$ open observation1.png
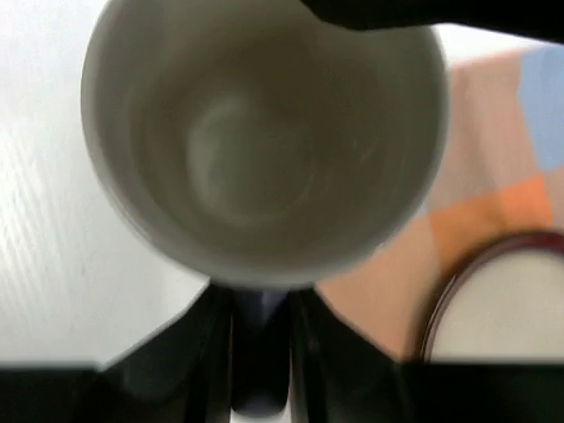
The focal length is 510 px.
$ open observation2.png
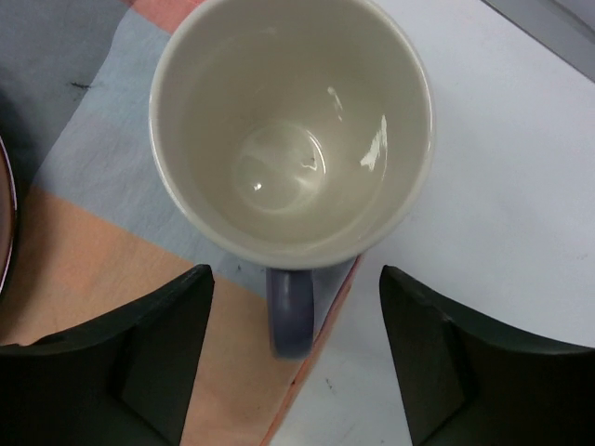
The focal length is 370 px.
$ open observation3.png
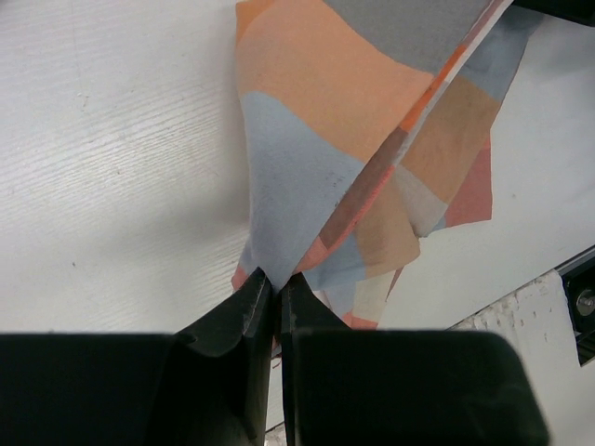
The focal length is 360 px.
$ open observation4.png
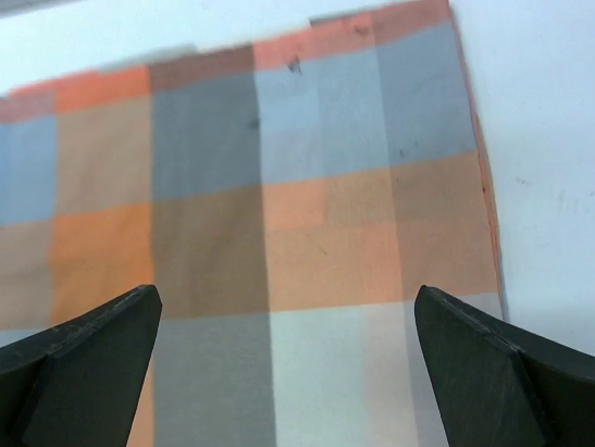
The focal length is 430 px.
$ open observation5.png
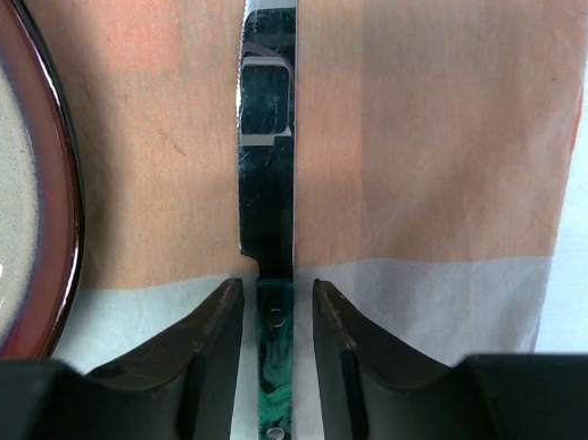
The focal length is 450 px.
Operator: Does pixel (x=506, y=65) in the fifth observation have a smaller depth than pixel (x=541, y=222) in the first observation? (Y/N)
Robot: Y
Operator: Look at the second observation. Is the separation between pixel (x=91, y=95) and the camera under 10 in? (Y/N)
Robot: Y
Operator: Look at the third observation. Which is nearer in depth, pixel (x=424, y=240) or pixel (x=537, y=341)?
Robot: pixel (x=424, y=240)
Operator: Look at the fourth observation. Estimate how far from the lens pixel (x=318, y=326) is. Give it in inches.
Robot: approx. 12.8 in
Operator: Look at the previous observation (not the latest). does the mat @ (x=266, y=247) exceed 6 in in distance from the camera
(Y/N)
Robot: Y
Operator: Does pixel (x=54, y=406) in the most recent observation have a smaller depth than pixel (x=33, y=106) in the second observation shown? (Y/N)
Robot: Y
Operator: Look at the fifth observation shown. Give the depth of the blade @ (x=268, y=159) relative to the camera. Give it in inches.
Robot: approx. 5.3 in
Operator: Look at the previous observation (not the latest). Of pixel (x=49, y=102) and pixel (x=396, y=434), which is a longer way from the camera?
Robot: pixel (x=49, y=102)
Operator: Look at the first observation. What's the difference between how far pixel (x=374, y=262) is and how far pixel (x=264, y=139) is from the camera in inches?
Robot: approx. 8.1 in
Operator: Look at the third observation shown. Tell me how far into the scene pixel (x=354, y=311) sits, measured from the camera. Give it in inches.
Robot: approx. 12.0 in
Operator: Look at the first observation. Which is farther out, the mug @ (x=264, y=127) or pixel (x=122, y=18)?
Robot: the mug @ (x=264, y=127)
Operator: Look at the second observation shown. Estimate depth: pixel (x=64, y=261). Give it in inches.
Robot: approx. 7.3 in
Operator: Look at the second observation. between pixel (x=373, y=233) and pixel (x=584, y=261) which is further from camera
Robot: pixel (x=584, y=261)
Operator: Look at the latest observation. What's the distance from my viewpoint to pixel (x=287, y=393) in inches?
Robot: approx. 6.1 in
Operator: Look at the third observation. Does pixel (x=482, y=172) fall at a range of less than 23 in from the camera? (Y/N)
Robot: Y
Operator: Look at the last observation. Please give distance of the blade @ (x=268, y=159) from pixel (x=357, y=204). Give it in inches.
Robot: approx. 1.3 in
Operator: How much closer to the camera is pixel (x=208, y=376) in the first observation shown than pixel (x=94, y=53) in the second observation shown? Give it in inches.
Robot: 4.6 in
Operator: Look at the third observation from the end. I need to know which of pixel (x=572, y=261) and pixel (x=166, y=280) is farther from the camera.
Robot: pixel (x=572, y=261)
